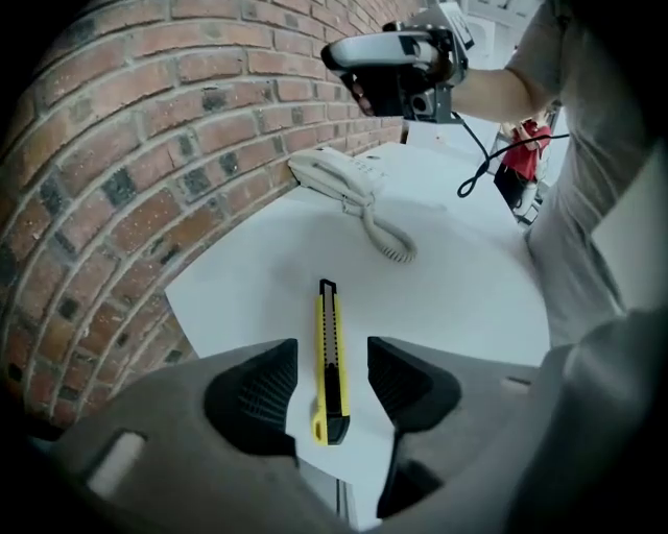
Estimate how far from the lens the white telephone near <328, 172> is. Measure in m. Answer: 0.295 metres
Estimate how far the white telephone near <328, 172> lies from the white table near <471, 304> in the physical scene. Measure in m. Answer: 0.338 metres
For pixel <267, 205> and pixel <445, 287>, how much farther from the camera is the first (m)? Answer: 0.138 metres
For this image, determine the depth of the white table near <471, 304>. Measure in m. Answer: 0.173 metres
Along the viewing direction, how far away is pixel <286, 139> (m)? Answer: 0.293 metres
